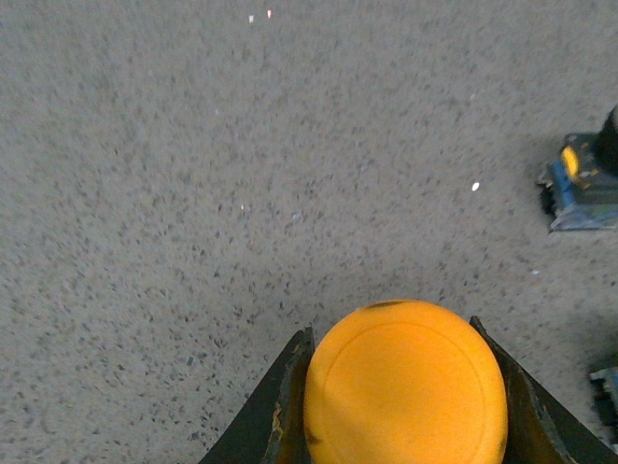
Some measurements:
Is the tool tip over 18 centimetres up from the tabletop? no
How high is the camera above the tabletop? It's 17.6 centimetres up.
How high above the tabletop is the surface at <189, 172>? It's 0.0 centimetres up.
